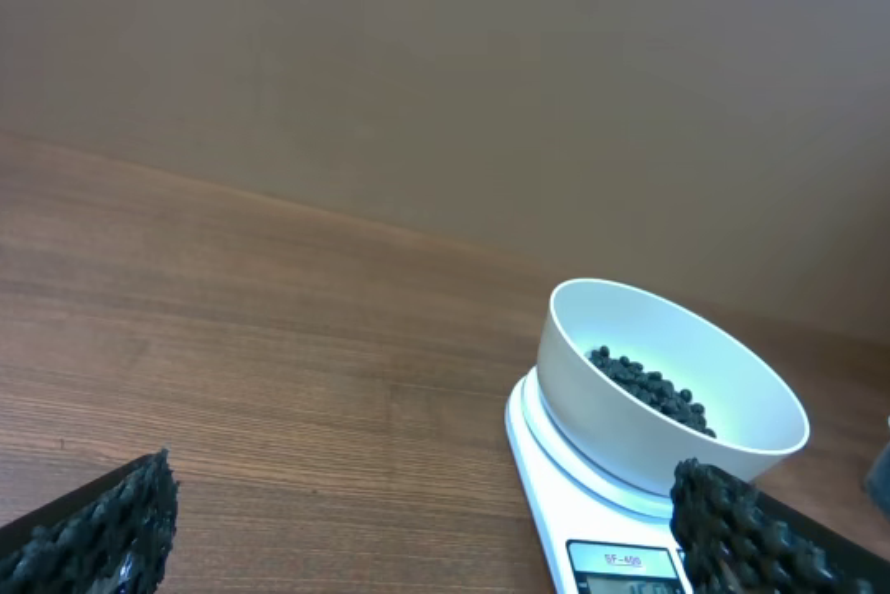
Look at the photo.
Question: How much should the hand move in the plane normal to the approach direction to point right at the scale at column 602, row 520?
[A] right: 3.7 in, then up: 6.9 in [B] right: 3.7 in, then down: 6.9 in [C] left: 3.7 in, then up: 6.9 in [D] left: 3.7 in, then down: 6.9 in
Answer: [B] right: 3.7 in, then down: 6.9 in

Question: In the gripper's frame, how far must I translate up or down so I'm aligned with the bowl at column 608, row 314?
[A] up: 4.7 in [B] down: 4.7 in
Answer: [B] down: 4.7 in

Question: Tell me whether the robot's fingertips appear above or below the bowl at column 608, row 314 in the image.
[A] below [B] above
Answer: [A] below

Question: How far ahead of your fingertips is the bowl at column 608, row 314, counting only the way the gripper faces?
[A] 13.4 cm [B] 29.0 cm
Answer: [B] 29.0 cm

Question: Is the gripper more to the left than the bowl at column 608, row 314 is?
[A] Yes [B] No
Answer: [A] Yes

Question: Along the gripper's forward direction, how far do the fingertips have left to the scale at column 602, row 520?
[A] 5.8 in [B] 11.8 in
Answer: [A] 5.8 in

